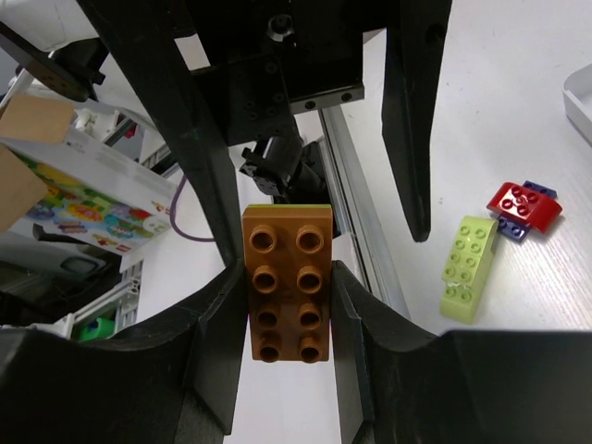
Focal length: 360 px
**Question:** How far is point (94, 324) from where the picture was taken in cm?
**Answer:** ~82 centimetres

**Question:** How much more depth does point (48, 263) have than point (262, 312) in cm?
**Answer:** ~210 centimetres

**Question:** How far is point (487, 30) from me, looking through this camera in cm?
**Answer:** ~52 centimetres

